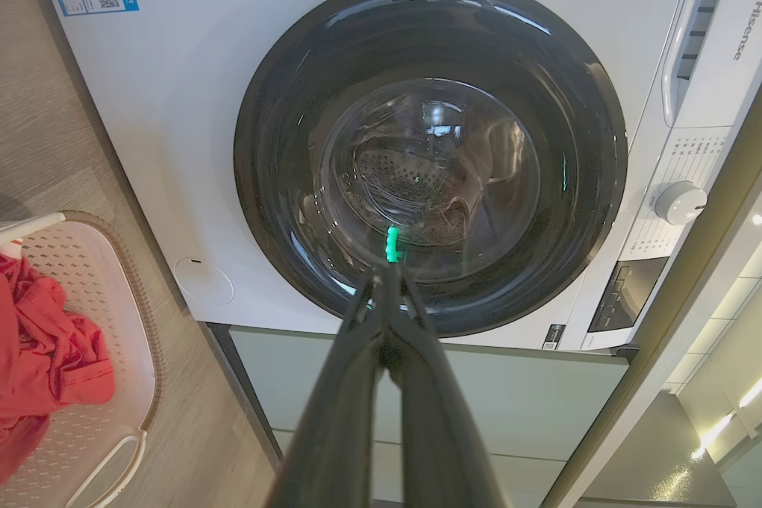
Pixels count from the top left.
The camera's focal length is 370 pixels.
3D dist the laundry basket at x=73, y=249 to the round knob at x=681, y=203: 695 mm
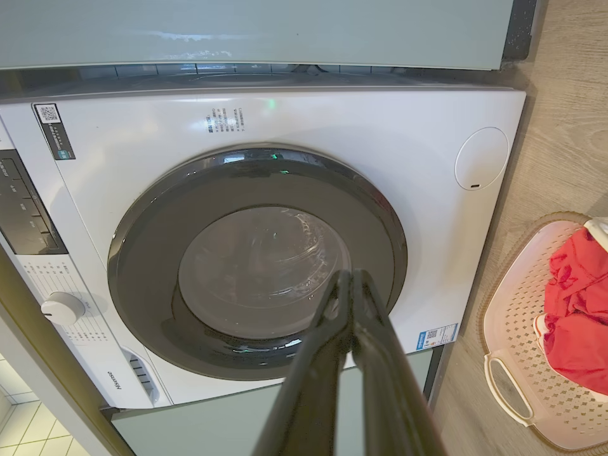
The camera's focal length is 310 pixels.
3D dist the round knob at x=63, y=308 to the washing machine at x=181, y=194: 277 mm
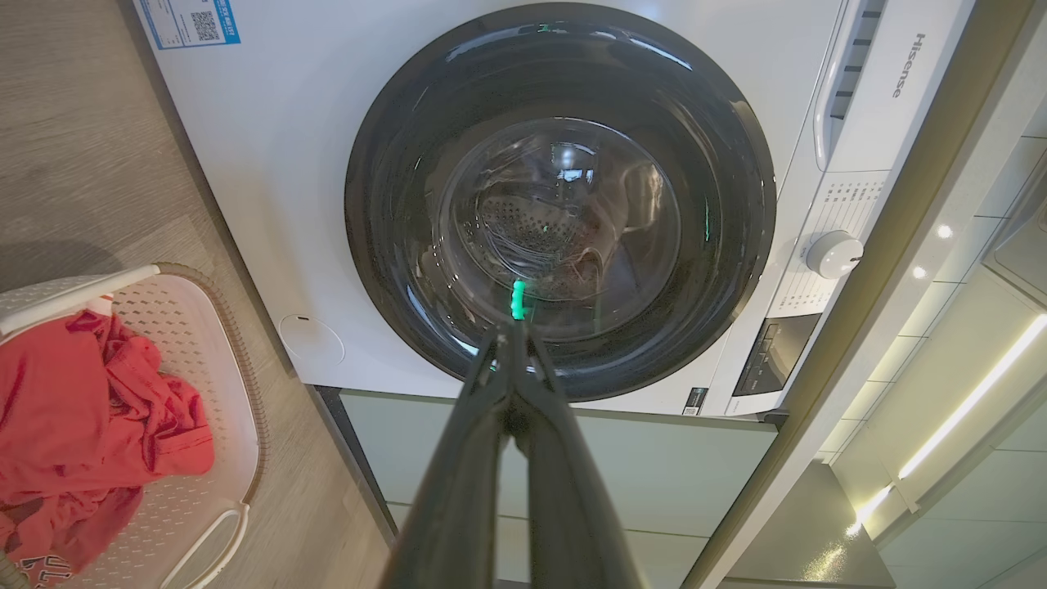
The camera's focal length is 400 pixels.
3D dist the washing machine at x=623, y=158 to the laundry basket at x=168, y=303: 488 mm
